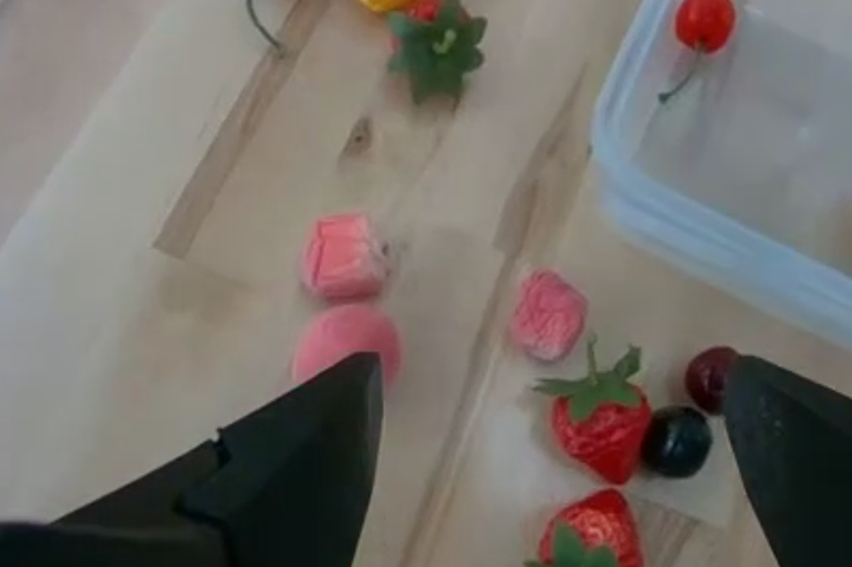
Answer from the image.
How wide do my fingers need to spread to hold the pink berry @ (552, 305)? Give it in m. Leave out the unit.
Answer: 0.024
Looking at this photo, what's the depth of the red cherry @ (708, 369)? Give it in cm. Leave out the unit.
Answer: 23.4
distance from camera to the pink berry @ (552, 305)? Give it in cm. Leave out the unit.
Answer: 23.2
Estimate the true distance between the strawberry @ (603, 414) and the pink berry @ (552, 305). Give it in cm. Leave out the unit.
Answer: 4.0
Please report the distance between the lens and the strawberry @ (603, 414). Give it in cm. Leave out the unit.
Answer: 21.4
